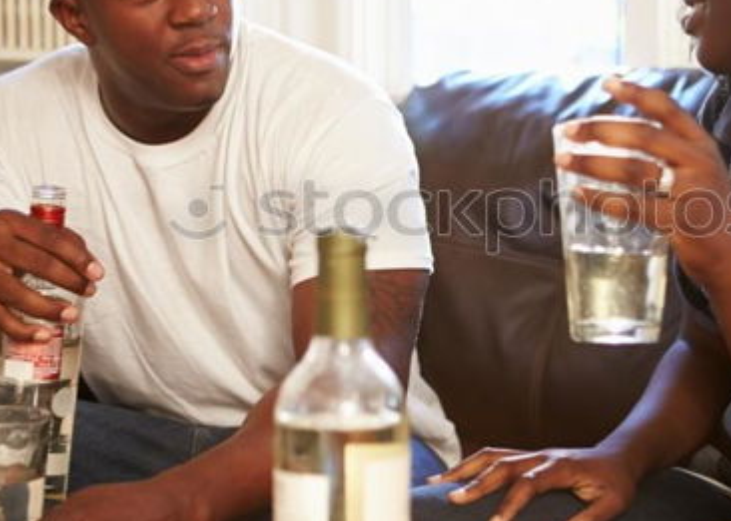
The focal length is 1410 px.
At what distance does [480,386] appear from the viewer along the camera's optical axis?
209 centimetres

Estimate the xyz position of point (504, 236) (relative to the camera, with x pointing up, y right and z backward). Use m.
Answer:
(0.04, 0.21, -2.14)

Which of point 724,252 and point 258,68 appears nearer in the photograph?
point 724,252

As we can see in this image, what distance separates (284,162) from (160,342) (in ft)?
0.90

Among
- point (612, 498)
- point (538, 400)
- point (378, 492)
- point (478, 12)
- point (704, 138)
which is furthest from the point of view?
point (478, 12)

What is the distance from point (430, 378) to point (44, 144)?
2.30ft

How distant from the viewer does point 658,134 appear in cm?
103

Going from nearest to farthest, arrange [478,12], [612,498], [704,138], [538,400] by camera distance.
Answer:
[704,138]
[612,498]
[538,400]
[478,12]

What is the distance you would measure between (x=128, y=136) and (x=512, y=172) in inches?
24.8

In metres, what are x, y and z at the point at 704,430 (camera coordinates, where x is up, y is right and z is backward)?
(-0.18, 0.35, -1.44)

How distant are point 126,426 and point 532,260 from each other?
26.4 inches

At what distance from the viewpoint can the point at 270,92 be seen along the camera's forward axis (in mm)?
1722

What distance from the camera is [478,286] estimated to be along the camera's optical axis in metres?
2.13

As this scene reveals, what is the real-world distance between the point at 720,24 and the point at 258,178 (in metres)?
0.60

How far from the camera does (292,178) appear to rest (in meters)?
1.66

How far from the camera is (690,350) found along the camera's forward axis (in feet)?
4.87

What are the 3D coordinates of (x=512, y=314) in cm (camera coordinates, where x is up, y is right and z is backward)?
(-8, 22, -208)

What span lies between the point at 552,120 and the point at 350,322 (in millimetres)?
1415

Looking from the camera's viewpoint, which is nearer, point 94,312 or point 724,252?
point 724,252

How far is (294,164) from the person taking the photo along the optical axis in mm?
1660

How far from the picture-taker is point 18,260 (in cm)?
136

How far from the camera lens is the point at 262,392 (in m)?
1.74

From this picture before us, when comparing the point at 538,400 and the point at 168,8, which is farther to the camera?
the point at 538,400
